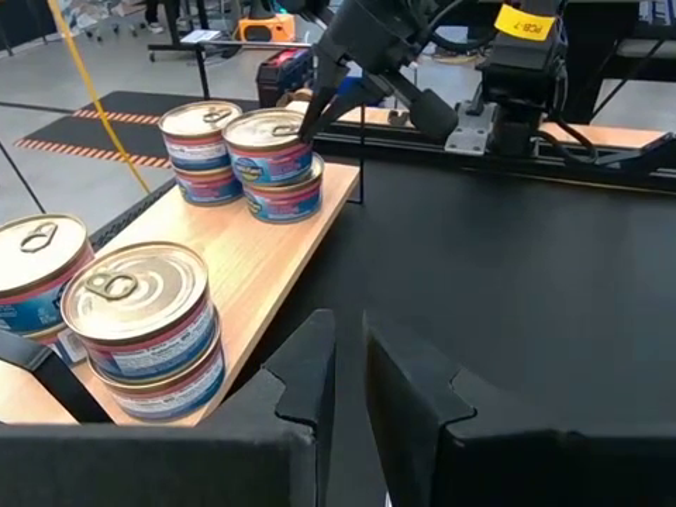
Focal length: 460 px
Should the hand be moved left or right to match up with the tin at pixel x=14, y=268?
=> Left.
How far away does the tin at pixel x=14, y=268 sit from the point where this was shot in inches?
=> 11.9 inches.
